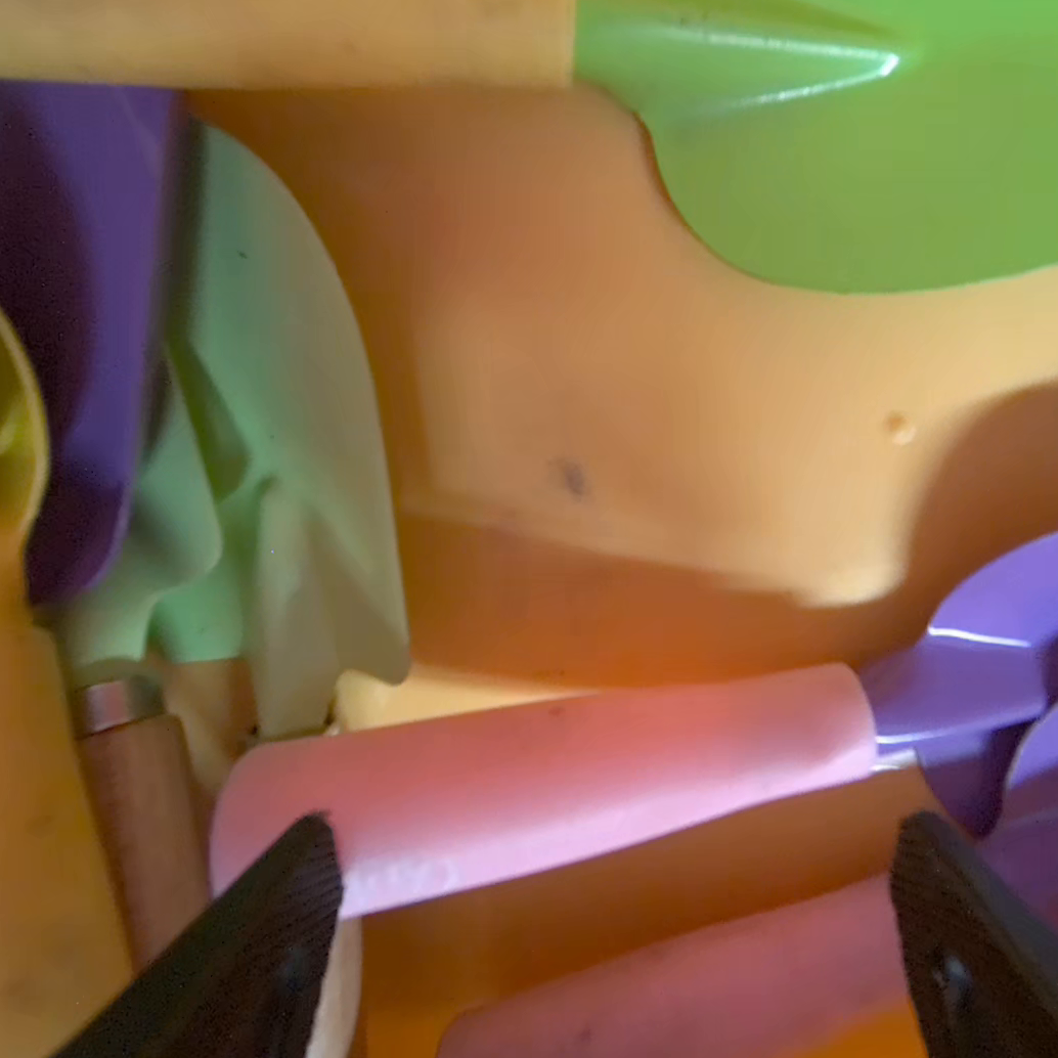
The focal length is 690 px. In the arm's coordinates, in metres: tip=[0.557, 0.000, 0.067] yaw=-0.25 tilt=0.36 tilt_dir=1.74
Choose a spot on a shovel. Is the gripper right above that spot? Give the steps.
Shovel: at (941, 73)
Where the gripper would land: (620, 797)
Error right in the picture ≈ 0.045 m
Error up in the picture ≈ 0.101 m
Picture right, in the arm's axes = (cos(yaw), sin(yaw)) = (cos(-0.25), sin(-0.25)) = (0.969, -0.247)
Picture up, in the arm's axes = (-sin(yaw), cos(yaw)) = (0.247, 0.969)
Move = error right × picture right + error up × picture up = 0.045 × (0.969, -0.247) + 0.101 × (0.247, 0.969) = (0.069, 0.087) m
New position = tip + move = (0.557, 0.000) + (0.069, 0.087) = (0.626, 0.087) m
Length of the move = √(0.069² + 0.087²) = 0.111 m
Lined up (within 0.02 m)? 0.111 ≥ 0.02, so no
